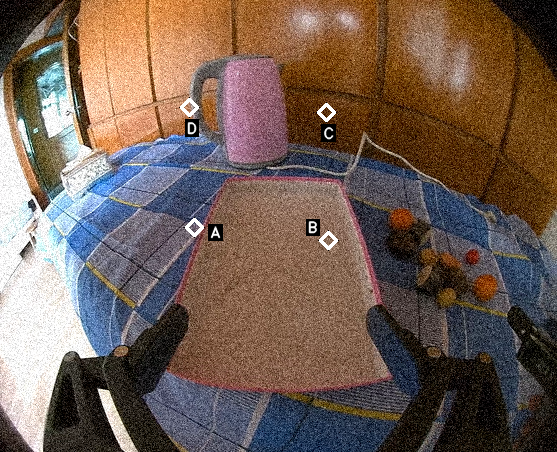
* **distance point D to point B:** 0.660 m
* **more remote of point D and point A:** Point D
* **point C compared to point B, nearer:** Point B
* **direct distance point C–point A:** 0.421 m
